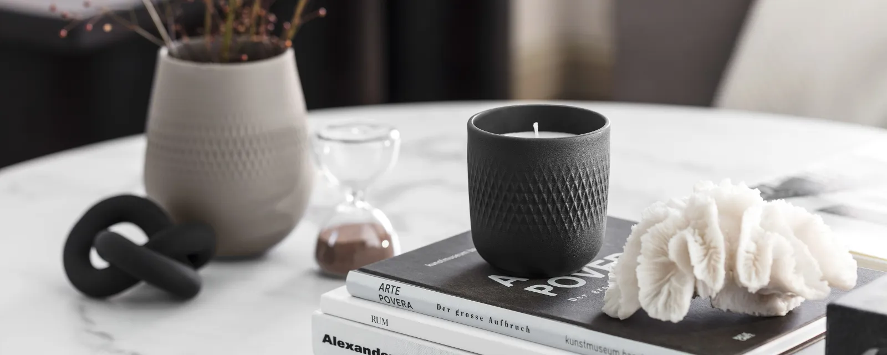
Tell me the distance from the camera to the spot at pixel column 534, row 175.
approximately 84.0 cm
Next: the textured black candle vessel @ column 538, row 188 or the hourglass @ column 353, row 177, which is closer to the camera?
the textured black candle vessel
farther from camera: the black knot sculpture @ column 131, row 257 than the white coral ornament @ column 725, row 257?
yes
